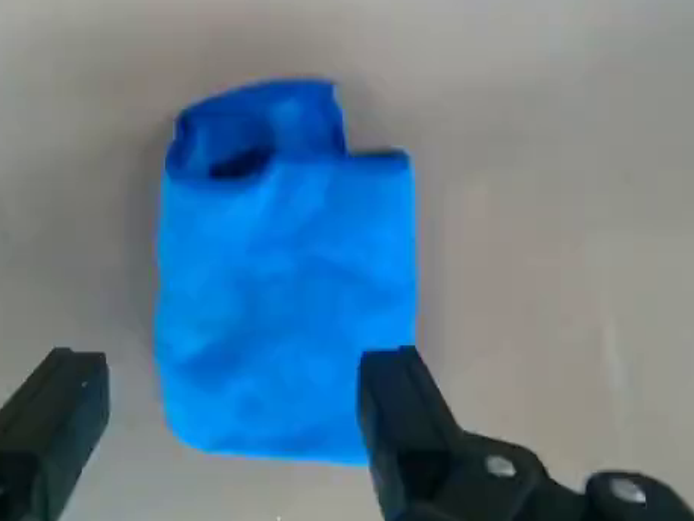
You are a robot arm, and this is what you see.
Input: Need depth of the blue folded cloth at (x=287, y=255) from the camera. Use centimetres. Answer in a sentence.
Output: It's about 23.0 cm away.
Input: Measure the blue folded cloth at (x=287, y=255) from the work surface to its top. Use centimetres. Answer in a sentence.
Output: It stands 4.1 cm high.
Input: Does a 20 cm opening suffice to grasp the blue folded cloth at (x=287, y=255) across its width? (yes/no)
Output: yes
